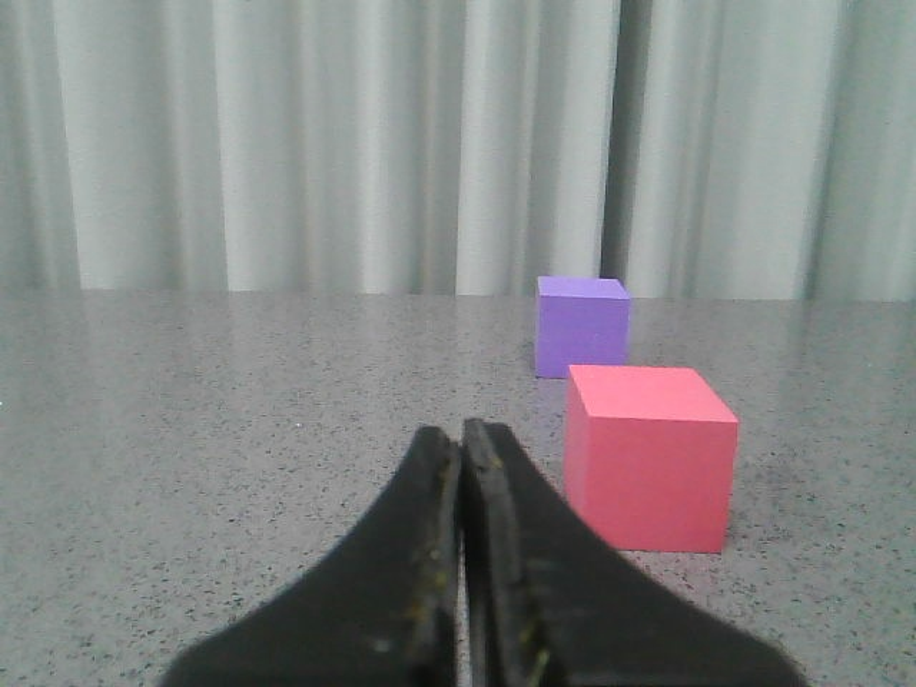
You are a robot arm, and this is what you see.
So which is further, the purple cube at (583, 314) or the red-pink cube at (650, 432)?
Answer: the purple cube
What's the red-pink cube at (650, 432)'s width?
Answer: roughly 7.3 cm
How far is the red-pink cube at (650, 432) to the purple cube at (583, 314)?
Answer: roughly 20.0 cm
